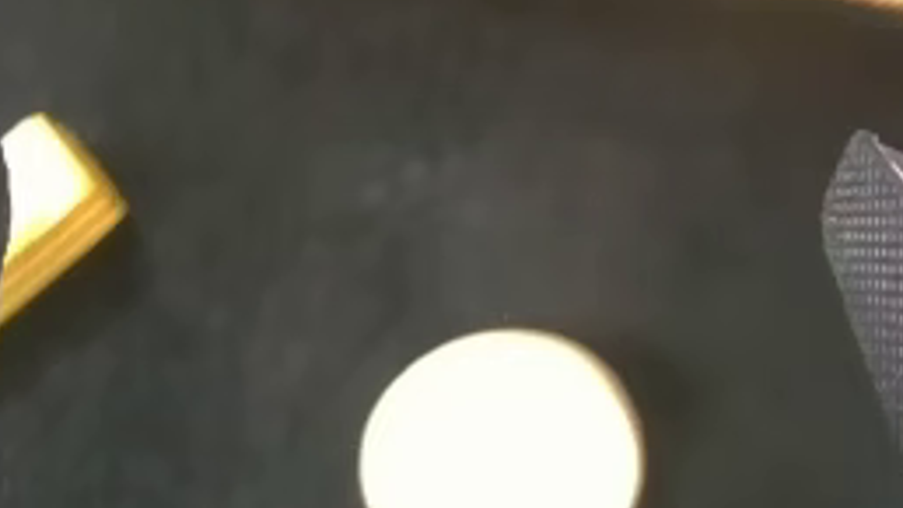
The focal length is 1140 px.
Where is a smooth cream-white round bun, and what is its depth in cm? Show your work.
Location: (498, 436)
Opposite edges: (362, 458), (642, 458)
Span in the image = 642 - 362 = 280 px
Real span ~ 6.4 cm
Depth = focal length * real span / span in the image = 1140 * 6.4 / 280 = 26.1 cm
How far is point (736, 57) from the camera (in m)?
0.297
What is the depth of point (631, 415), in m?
0.285
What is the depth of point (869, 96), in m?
0.291
